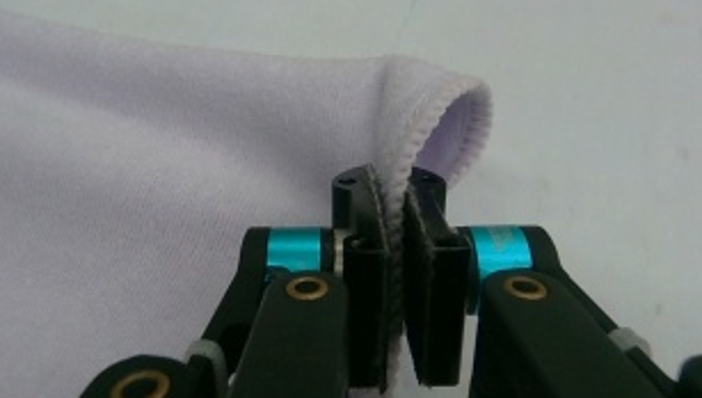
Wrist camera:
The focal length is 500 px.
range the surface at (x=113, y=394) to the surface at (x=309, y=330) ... 2.3 cm
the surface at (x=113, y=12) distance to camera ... 20.3 cm
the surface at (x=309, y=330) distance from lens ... 6.2 cm
